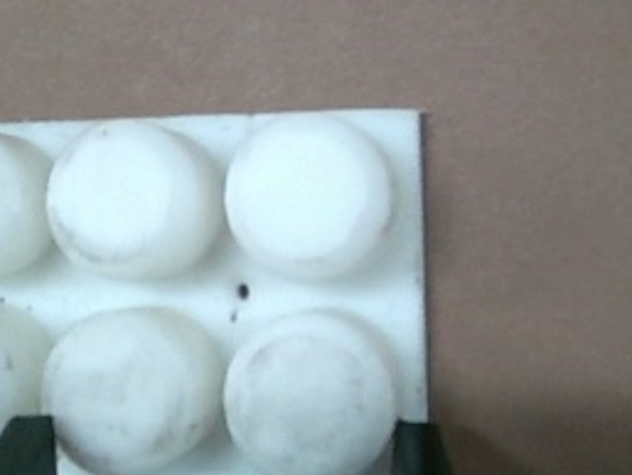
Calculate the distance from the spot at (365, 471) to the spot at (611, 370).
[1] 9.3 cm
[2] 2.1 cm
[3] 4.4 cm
[3]
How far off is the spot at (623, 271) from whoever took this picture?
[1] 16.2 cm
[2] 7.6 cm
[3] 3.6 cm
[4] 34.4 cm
[1]
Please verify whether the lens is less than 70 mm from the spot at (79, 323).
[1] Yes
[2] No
[2]
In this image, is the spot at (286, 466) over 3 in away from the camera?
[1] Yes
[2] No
[1]
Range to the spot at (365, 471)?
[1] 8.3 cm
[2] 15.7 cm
[2]
